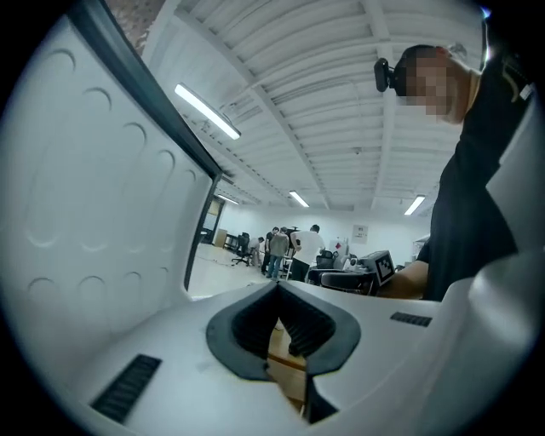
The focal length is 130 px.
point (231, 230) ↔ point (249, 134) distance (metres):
4.29
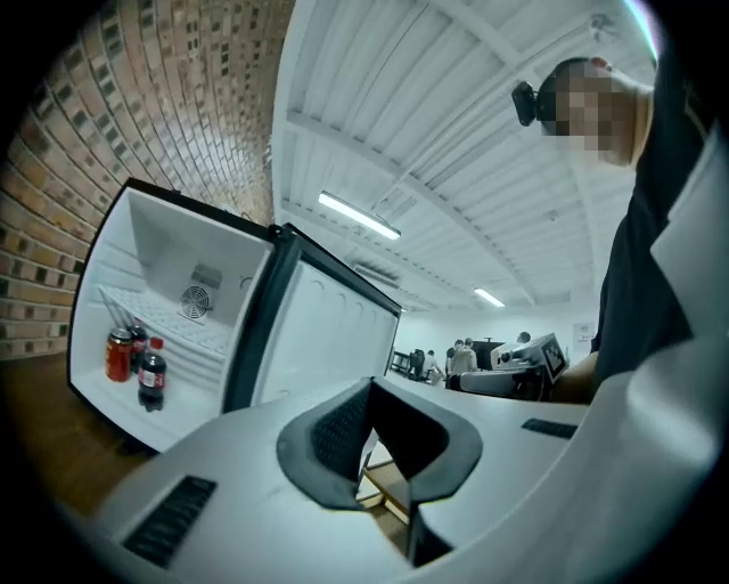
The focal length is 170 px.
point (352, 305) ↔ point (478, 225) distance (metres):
2.66
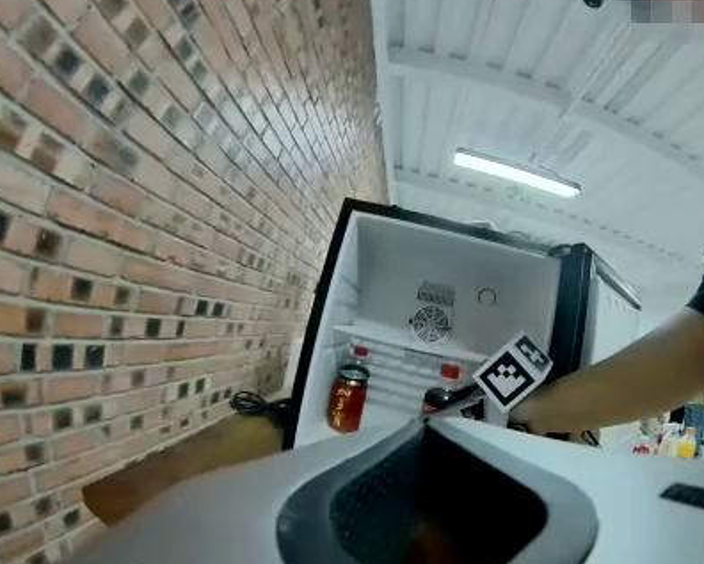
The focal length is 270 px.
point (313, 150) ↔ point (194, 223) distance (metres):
0.68
